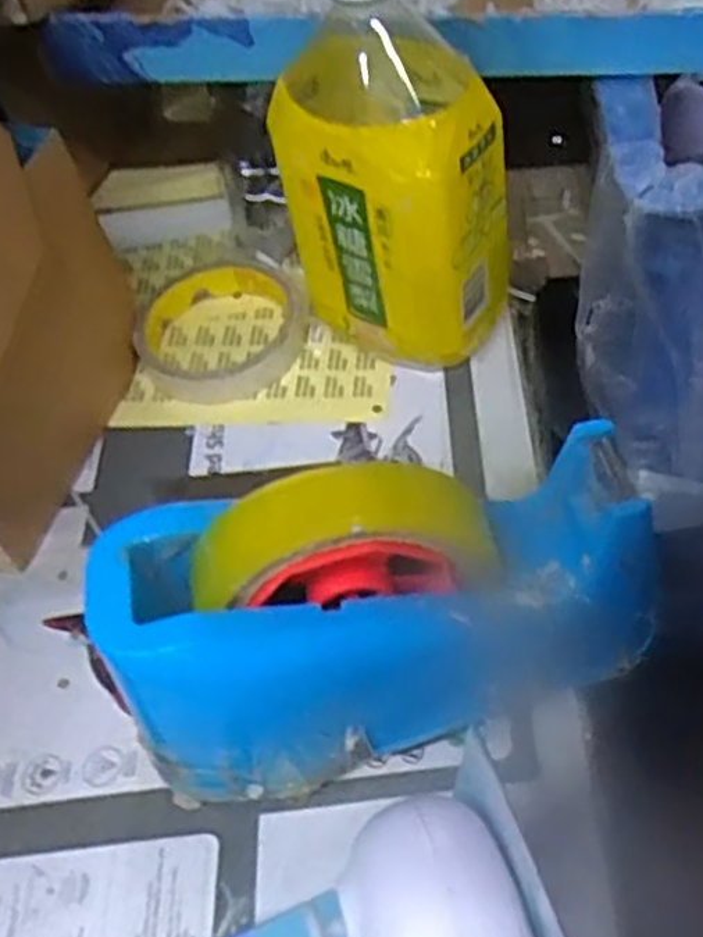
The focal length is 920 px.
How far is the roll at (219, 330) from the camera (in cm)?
49.5
